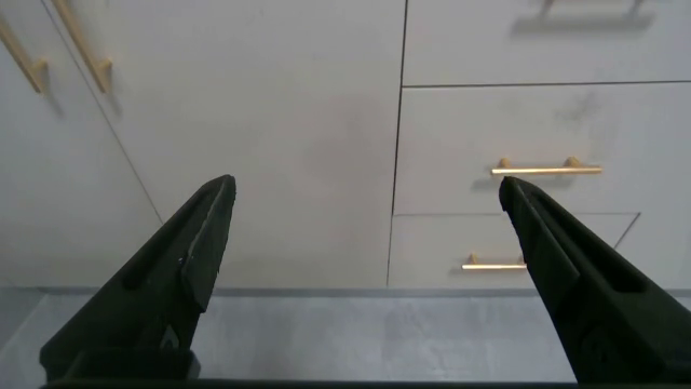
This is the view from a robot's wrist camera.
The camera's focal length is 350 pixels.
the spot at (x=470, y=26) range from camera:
0.377 meters.
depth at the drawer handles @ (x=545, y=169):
0.484 meters.
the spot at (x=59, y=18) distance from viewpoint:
0.387 meters.
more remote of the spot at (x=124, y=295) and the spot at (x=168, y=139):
The spot at (x=168, y=139).
